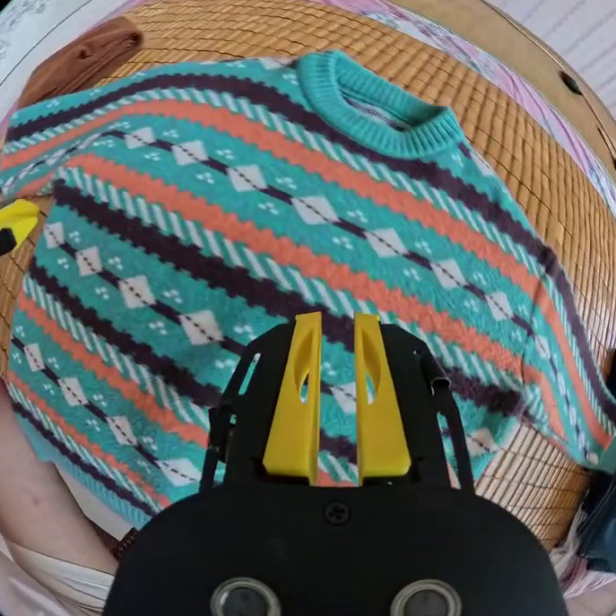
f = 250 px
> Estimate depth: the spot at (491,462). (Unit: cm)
22
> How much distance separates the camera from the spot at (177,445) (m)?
0.19
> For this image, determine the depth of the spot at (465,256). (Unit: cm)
23
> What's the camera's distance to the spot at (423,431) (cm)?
6
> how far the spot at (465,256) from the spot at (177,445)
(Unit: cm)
34
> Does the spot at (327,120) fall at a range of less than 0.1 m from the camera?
No
